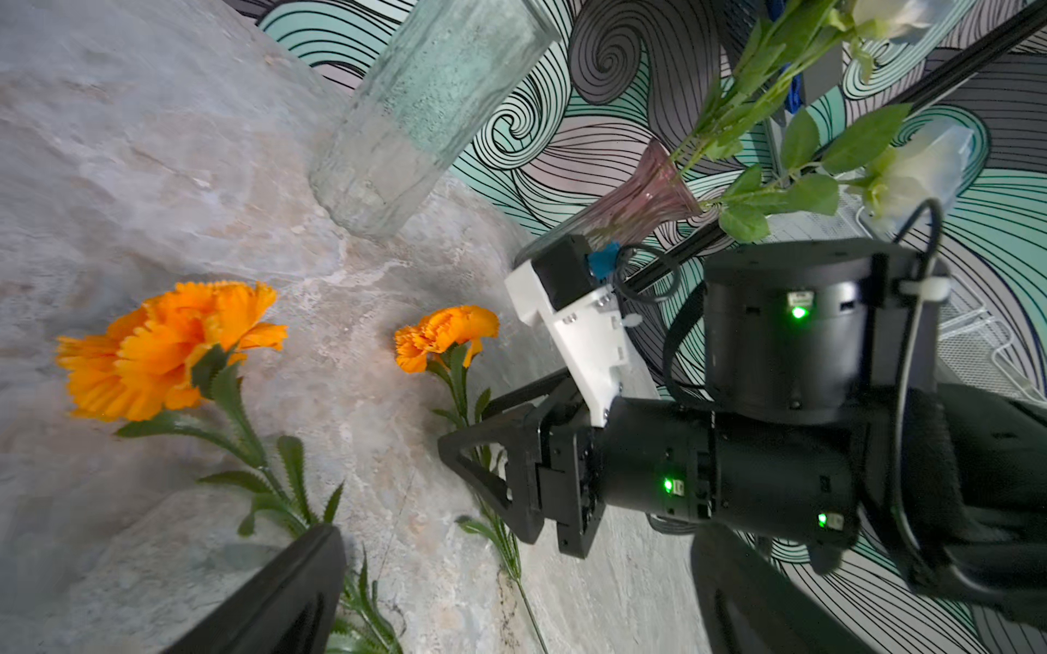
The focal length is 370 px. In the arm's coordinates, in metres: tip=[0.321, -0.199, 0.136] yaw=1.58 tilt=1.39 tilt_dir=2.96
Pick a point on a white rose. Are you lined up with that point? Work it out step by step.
White rose: at (918, 171)
Spot straight below the gripper: (296, 633)
Error right in the image ≈ 0.244 m
Error up in the image ≈ 0.275 m
Image right, in the arm's axes = (cos(yaw), sin(yaw)) = (cos(1.58), sin(1.58)) = (-0.009, 1.000)
Image up, in the arm's axes = (-sin(yaw), cos(yaw)) = (-1.000, -0.009)
Move = error right · image right + error up · image up = 0.244 · (-0.009, 1.000) + 0.275 · (-1.000, -0.009) = (-0.277, 0.242) m
Target = tip + move = (0.321, -0.199) + (-0.277, 0.242) = (0.044, 0.043) m
Distance to move = √((-0.277)² + 0.242²) = 0.368 m
Lined up (within 0.02 m)? 0.368 ≥ 0.02, so no
